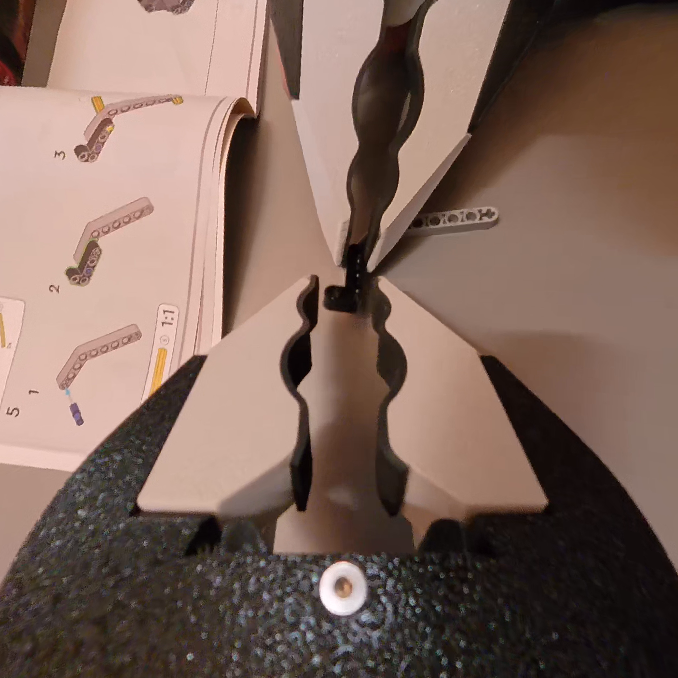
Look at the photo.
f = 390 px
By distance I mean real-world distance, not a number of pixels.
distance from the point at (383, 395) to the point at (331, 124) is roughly 10.8 cm
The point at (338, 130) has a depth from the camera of 13.2 cm.
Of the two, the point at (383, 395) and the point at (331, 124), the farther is the point at (383, 395).
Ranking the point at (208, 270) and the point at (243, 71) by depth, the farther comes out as the point at (243, 71).
